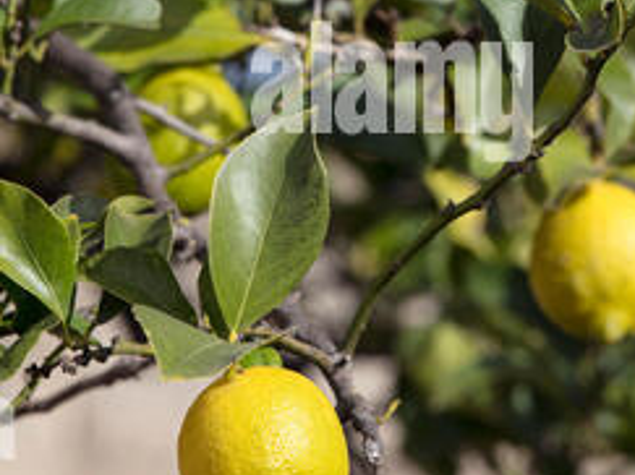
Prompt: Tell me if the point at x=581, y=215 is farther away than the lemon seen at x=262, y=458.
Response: yep

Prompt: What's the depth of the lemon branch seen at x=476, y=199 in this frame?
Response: 0.815 meters

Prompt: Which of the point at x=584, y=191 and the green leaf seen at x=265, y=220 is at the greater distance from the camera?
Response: the point at x=584, y=191

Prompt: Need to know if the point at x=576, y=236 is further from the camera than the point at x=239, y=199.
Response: yep

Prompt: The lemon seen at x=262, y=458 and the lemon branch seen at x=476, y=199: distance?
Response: 0.135 meters

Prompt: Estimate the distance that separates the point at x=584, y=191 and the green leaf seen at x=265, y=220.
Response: 0.256 meters

